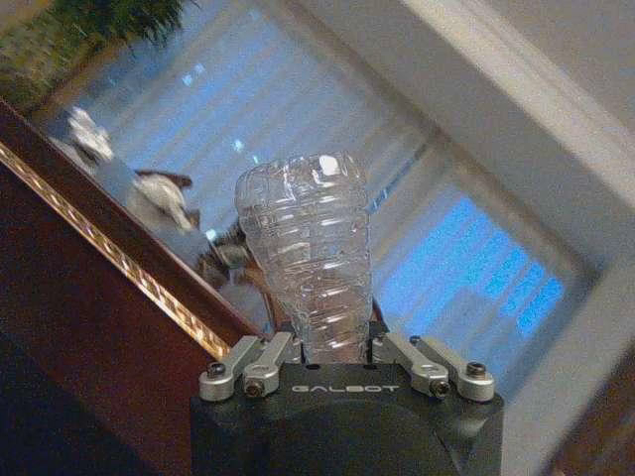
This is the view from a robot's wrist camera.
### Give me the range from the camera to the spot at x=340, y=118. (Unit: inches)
104.7

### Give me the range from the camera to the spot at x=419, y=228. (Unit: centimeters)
262.8

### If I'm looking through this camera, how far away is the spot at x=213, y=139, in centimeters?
255.2

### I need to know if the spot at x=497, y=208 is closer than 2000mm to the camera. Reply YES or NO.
NO

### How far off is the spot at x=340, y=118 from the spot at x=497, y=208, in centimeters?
125.1

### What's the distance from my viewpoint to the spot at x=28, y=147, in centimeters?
34.6

